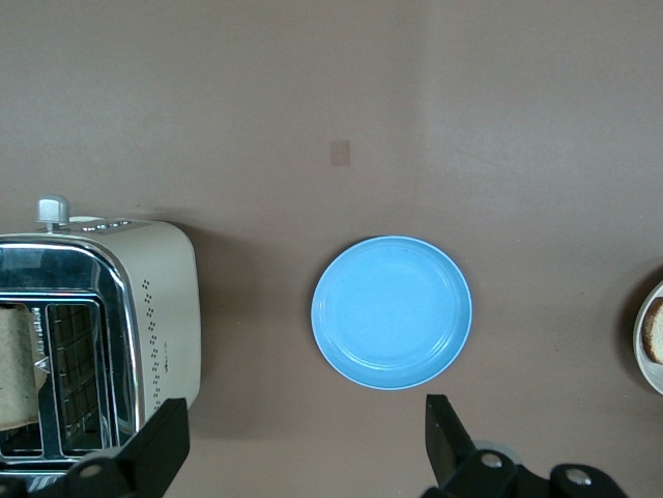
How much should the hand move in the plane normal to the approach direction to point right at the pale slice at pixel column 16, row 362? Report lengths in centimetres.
left: 25.7 centimeters / down: 4.4 centimeters
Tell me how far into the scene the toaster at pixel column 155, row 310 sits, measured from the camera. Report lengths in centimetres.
37.3 centimeters
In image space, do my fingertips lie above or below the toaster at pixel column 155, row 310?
below
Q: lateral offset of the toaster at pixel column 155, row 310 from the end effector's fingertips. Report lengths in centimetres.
left: 15.7 centimeters
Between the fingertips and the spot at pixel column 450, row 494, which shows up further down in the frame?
the spot at pixel column 450, row 494
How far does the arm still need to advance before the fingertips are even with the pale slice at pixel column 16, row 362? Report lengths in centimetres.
16.6 centimeters
